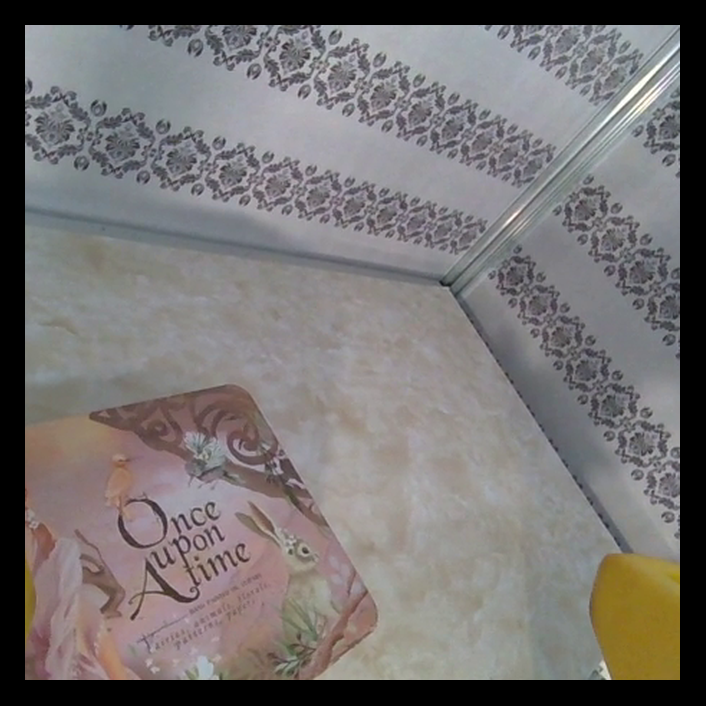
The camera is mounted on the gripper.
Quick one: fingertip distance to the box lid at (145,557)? 21.1 cm
